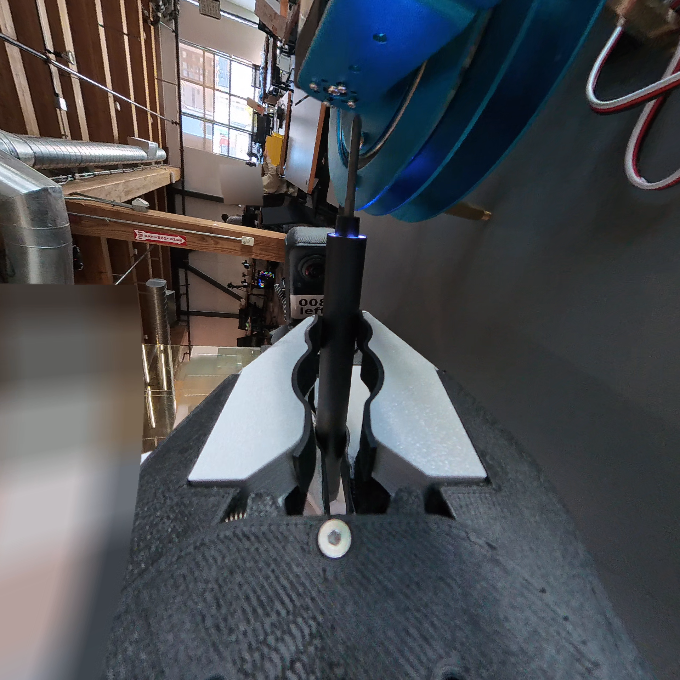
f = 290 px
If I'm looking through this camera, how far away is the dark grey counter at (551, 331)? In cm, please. 11.5 cm
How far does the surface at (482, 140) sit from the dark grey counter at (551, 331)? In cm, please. 7.7 cm
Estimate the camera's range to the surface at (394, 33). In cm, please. 6.2 cm
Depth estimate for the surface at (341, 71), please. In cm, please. 7.8 cm
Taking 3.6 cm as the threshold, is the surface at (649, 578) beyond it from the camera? Yes
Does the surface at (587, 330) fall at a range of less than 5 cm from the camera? No
